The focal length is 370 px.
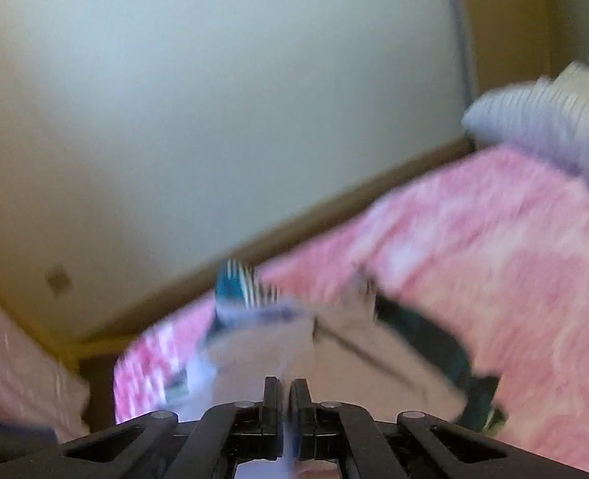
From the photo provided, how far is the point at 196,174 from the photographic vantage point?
1416 millimetres

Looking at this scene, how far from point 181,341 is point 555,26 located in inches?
121.35

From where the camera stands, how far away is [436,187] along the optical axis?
22.97 inches

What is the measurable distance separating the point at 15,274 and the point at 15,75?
2.534 ft

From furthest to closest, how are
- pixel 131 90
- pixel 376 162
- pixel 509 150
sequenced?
pixel 376 162 → pixel 131 90 → pixel 509 150

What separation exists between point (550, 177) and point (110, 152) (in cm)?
130.7

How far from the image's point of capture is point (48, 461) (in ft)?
0.174

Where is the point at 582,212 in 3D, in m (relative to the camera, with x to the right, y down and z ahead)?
(0.453, -0.062, 0.474)

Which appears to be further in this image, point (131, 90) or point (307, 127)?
point (307, 127)

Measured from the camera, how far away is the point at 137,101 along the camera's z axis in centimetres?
119.9

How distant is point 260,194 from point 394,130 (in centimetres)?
70.7

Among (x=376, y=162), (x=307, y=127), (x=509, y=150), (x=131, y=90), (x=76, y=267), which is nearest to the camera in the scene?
(x=509, y=150)

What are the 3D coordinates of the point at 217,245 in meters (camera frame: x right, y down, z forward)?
(-0.323, 0.023, 1.587)

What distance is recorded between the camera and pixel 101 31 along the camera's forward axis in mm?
1029

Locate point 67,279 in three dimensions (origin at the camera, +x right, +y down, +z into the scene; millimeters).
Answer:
(-916, 132, 1334)

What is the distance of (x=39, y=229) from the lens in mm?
1206

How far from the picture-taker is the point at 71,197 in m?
1.222

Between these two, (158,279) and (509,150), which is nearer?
(509,150)

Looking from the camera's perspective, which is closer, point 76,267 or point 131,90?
point 131,90

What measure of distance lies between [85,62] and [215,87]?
0.486m

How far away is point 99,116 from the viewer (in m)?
1.159

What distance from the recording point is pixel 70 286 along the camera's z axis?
4.437ft

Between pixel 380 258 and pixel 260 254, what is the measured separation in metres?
1.126
